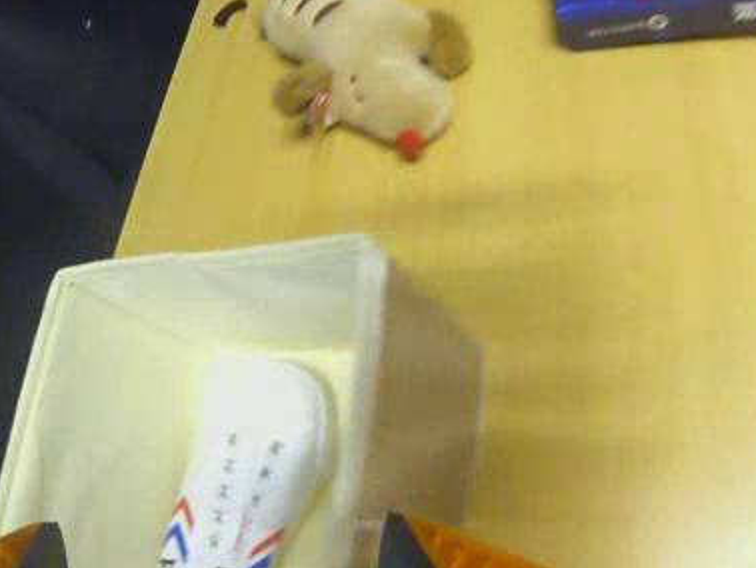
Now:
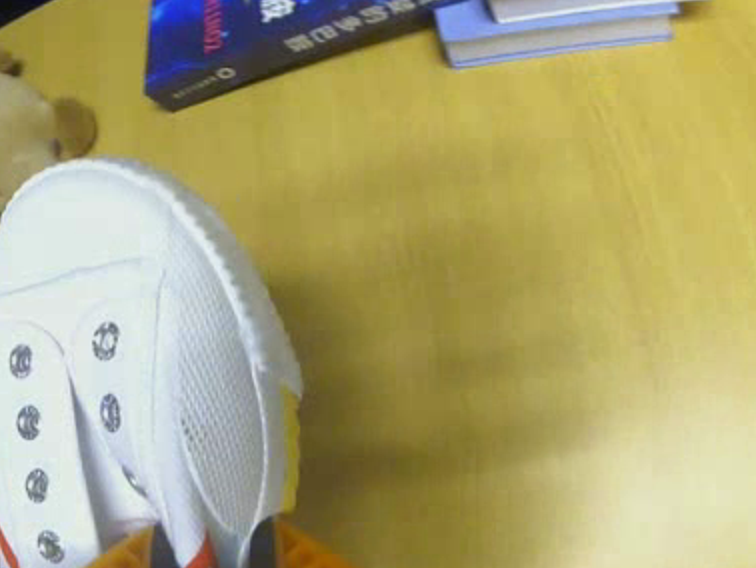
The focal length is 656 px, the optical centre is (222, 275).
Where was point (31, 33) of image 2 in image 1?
out of view
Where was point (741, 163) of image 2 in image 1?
out of view
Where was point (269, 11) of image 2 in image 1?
out of view
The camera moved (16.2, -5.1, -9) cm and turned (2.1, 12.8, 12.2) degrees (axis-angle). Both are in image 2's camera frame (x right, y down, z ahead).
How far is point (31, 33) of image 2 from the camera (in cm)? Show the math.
In image 1: out of view, so can't triangulate
Depth by eye ≈ 72.7 cm
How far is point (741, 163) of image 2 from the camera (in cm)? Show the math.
In image 1: out of view, so can't triangulate
Depth by eye ≈ 29.6 cm
